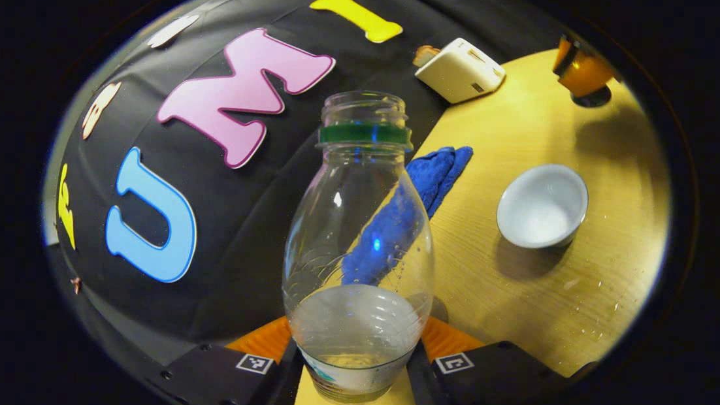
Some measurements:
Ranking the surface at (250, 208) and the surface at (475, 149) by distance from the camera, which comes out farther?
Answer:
The surface at (250, 208).
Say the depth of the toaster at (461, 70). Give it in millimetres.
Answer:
379 millimeters.
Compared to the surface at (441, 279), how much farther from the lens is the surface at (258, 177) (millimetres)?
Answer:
162 millimeters.
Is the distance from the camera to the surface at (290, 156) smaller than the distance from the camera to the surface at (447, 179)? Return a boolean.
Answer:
False
